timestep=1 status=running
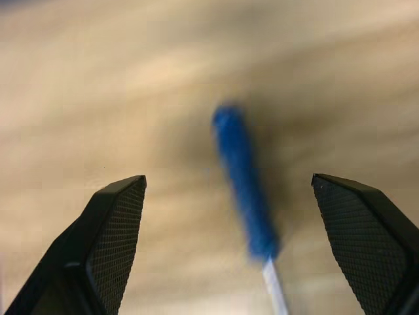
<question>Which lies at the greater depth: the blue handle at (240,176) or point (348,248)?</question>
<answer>the blue handle at (240,176)</answer>
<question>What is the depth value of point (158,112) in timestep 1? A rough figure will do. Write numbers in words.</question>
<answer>eighteen centimetres</answer>
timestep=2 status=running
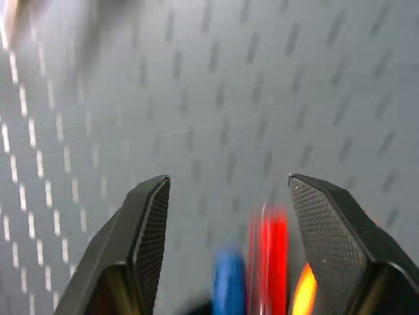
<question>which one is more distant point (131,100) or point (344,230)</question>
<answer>point (131,100)</answer>
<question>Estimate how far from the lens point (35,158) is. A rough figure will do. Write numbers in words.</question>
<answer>nineteen centimetres</answer>
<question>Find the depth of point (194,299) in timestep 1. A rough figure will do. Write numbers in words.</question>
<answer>fifteen centimetres</answer>
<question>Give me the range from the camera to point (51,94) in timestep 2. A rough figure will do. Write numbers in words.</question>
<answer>nineteen centimetres</answer>
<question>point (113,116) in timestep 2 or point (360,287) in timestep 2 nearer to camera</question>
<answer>point (360,287) in timestep 2</answer>
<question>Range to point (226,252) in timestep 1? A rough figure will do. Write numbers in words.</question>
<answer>fifteen centimetres</answer>
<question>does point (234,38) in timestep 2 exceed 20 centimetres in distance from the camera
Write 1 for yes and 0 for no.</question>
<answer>0</answer>
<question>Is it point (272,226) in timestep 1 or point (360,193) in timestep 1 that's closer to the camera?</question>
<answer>point (360,193) in timestep 1</answer>
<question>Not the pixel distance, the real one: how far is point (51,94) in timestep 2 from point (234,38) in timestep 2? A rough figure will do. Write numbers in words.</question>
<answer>fourteen centimetres</answer>
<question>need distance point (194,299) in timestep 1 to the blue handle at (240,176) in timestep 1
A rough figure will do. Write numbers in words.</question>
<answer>eight centimetres</answer>
